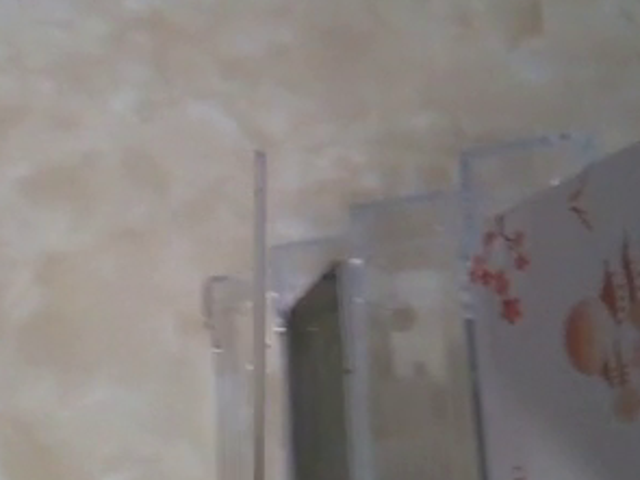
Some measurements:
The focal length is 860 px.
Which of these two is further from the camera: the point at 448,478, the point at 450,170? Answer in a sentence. Between the point at 448,478 and the point at 450,170, the greater distance from the camera belongs to the point at 450,170.
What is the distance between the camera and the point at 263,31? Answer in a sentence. The point at 263,31 appears at a camera distance of 28.8 centimeters.
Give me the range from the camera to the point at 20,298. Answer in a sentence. As far as I can tell, the point at 20,298 is 28.2 centimeters from the camera.
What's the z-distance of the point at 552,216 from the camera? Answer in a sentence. The camera is separated from the point at 552,216 by 15.6 centimeters.
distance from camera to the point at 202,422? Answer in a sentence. From the viewpoint of this photo, the point at 202,422 is 25.6 centimeters away.
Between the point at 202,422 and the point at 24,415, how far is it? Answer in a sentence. The straight-line distance between the point at 24,415 and the point at 202,422 is 6.2 centimeters.
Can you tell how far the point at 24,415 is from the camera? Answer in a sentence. From the lens, the point at 24,415 is about 27.0 centimeters away.
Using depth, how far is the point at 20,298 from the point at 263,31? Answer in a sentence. The point at 20,298 and the point at 263,31 sit about 12.2 centimeters from each other.
